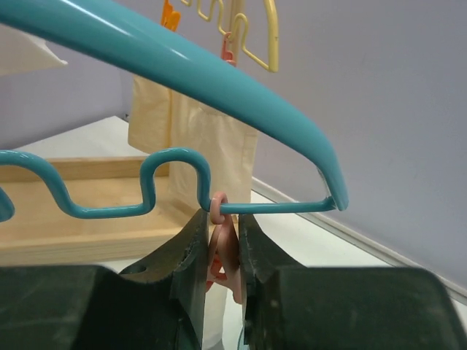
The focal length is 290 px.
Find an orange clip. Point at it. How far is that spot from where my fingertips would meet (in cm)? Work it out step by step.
Where the fingertips would meet: at (224, 214), depth ≈ 14.9 cm
Orange clip: at (171, 17), depth ≈ 39.3 cm
Ahead = object depth − fingertip depth = 39.3 − 14.9 = 24.4 cm
Right of the fingertips ≈ -8.2 cm
Down from the fingertips ≈ -23.8 cm
Total distance = √(ahead² + right² + down²) = √(24.4² + (-8.2)² + (-23.8)²) = 35.1 cm
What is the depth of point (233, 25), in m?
0.397
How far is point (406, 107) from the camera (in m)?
0.459
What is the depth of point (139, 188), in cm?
62.5
